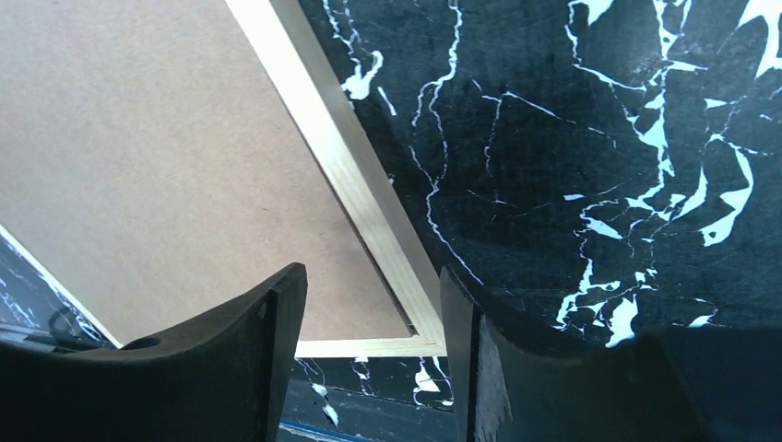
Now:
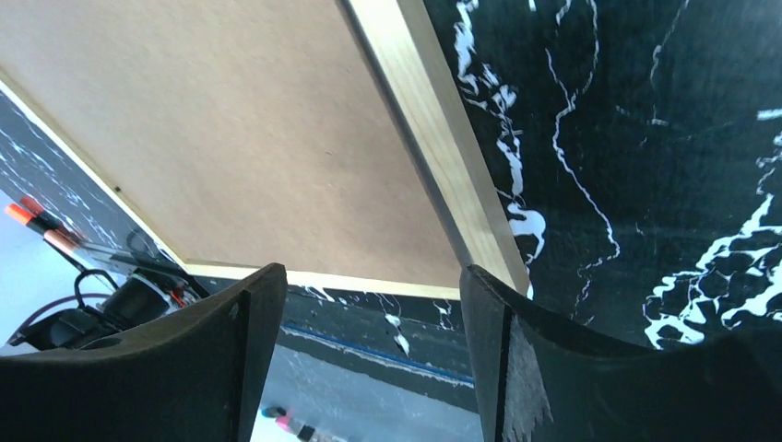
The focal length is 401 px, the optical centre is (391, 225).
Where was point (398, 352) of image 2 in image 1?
[328, 424]
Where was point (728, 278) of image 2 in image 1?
[582, 330]
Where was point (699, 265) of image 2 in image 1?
[558, 320]
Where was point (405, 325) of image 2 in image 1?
[331, 394]
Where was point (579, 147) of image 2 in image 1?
[448, 222]
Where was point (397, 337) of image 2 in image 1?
[326, 407]
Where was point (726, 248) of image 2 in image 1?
[573, 304]
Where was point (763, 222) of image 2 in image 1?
[591, 281]
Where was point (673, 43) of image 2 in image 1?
[496, 145]
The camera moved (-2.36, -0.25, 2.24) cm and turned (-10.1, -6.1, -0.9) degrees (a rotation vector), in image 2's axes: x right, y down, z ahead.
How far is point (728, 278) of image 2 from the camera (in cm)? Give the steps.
Same point in image 1: (582, 330)
Lens distortion: small
Corrected for the turn = (582, 330) rotated by (10.1, 6.1, 0.9) degrees = (629, 264)
Disparity in x = 629 - 728 = -99 px
Pixels from centre = 629 - 391 = 238 px
Depth = (focal length × move right - pixels from centre × move ahead) / disparity = (401 × (-2.36) - 238 × 2.24) / (-99) = (-946.36 - 533.12) / (-99) = -1479.48 / (-99) = 14.9 cm
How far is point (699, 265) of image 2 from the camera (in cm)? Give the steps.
Same point in image 1: (558, 320)
Lens distortion: small
Corrected for the turn = (558, 320) rotated by (10.1, 6.1, 0.9) degrees = (604, 253)
Disparity in x = 604 - 699 = -95 px
Pixels from centre = 604 - 391 = 213 px
Depth = (focal length × move right - pixels from centre × move ahead) / disparity = (401 × (-2.36) - 213 × 2.24) / (-95) = (-946.36 - 477.12) / (-95) = -1423.48 / (-95) = 15.0 cm
